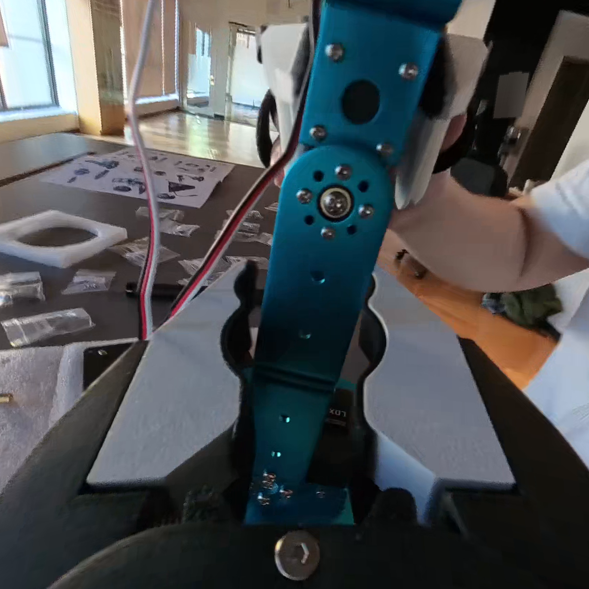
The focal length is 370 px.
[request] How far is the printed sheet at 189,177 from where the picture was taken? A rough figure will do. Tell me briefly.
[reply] Around 84 cm.
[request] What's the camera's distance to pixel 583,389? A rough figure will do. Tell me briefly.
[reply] 29 cm or so.
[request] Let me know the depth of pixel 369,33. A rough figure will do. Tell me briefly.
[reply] It's 8 cm away.
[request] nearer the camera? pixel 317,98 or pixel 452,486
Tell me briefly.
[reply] Going with pixel 452,486.
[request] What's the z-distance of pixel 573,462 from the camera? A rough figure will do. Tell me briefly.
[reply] Estimated at 6 cm.
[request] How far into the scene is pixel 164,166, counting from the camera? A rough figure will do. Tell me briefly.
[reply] 92 cm from the camera.
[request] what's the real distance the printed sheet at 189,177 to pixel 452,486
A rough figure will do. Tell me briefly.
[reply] About 87 cm.
